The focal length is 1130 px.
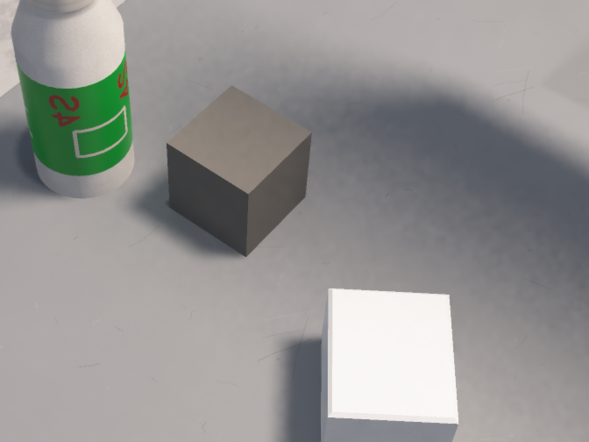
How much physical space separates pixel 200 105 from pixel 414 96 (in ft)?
0.33

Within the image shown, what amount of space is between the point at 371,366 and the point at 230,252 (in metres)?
0.10

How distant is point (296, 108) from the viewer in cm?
51.9

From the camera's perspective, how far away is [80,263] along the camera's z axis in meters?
0.46

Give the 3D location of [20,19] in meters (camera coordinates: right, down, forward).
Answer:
(-0.101, -0.075, 0.417)

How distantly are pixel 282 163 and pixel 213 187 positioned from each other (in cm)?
2.9

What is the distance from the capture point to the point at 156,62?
0.53m

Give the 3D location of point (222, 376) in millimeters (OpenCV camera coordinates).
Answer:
(-28, 59, 431)

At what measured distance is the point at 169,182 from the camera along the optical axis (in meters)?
0.47

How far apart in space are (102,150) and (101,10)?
6.5cm

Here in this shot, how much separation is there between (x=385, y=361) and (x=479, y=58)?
20.3 cm

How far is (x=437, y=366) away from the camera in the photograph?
397 mm

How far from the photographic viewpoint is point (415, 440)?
1.300 feet

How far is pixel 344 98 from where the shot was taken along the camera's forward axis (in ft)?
1.72

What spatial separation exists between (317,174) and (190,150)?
7.2cm

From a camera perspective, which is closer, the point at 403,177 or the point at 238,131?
the point at 238,131

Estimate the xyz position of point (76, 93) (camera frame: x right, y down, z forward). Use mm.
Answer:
(-83, -49, 430)

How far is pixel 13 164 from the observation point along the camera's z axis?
48.9 cm

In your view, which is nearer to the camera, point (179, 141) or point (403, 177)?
point (179, 141)

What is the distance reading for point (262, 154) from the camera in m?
0.45
